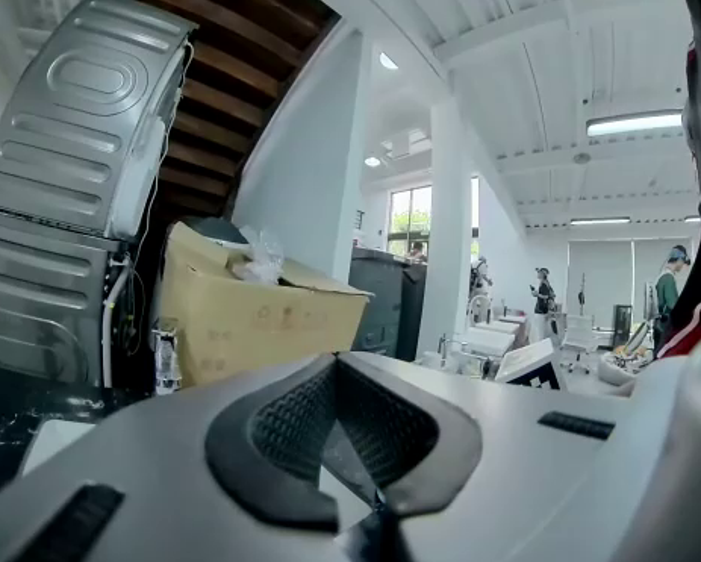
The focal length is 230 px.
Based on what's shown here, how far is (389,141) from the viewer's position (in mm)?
3050

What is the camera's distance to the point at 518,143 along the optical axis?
2.199m

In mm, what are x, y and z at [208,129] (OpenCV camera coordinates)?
(-1138, -1196, 1373)

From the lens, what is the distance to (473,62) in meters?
1.146

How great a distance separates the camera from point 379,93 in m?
2.077

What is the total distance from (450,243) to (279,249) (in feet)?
3.968

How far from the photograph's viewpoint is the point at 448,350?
45.36 inches

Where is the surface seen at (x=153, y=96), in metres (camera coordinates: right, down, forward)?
(-0.614, -0.562, 0.416)

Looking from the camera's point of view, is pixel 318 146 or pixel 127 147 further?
pixel 318 146

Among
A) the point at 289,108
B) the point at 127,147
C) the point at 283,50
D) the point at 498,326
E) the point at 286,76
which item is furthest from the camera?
the point at 498,326

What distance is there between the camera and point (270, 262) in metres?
0.646

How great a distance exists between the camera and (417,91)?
4.699ft

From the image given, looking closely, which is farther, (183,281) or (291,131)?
(291,131)

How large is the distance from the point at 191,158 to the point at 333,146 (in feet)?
4.637

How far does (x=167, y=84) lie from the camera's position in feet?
1.491

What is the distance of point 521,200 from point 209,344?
5.352 meters

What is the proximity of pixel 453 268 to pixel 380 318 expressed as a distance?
0.581 metres

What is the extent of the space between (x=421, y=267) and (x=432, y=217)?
41.8 centimetres

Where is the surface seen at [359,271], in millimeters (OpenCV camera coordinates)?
(51, -49, 1262)

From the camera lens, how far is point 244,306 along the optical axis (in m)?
0.486

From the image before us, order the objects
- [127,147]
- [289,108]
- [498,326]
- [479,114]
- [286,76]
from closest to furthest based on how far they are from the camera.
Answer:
[127,147]
[286,76]
[289,108]
[479,114]
[498,326]

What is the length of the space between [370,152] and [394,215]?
4.206 feet

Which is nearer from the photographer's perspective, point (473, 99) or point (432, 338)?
point (432, 338)
